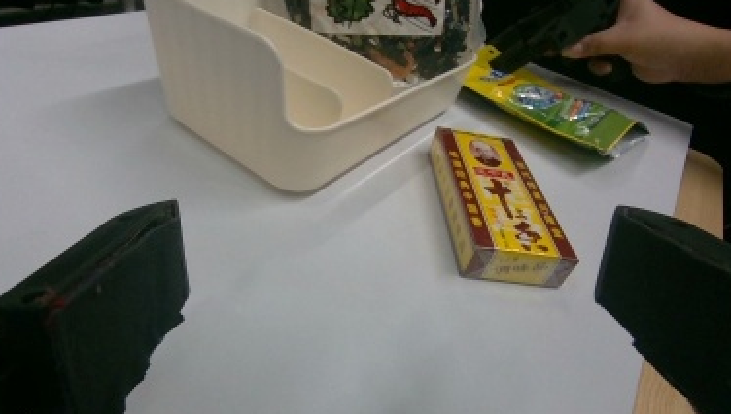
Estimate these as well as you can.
Operator: How far is the point at (x=438, y=275) away from the point at (x=504, y=92) (inches)?
Robot: 9.0 inches
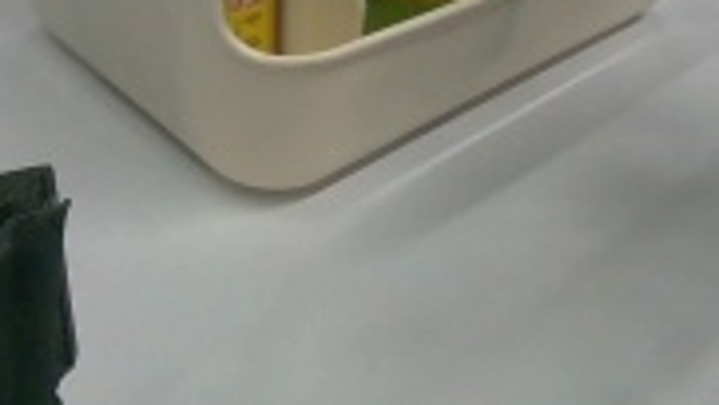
Operator: How far is the point at (x=101, y=228) away from the point at (x=29, y=140) (inches)?
Robot: 1.7 inches
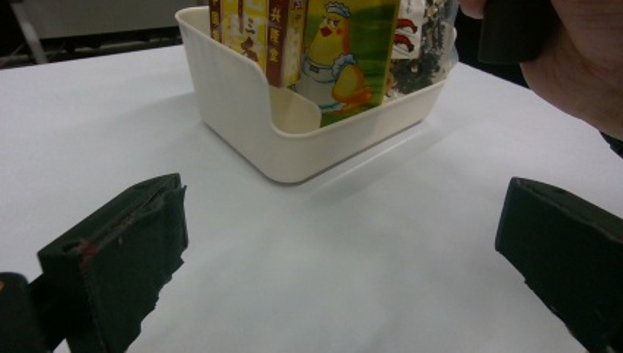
Operator: How far is the point at (x=137, y=297) away from the point at (x=559, y=58) (inches)?
Robot: 7.1 inches
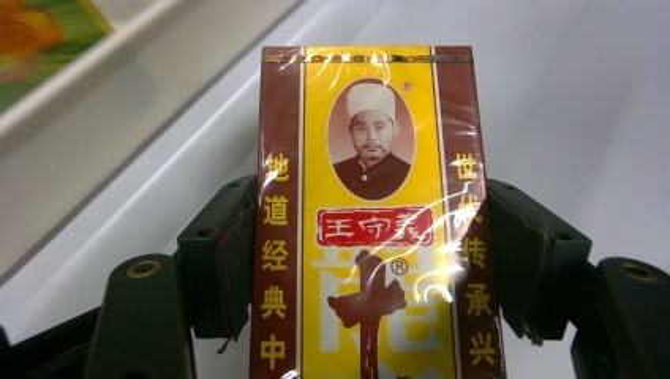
Operator: How far is the point at (x=508, y=256) away from the point at (x=645, y=289) (inches)?
Robot: 0.9 inches
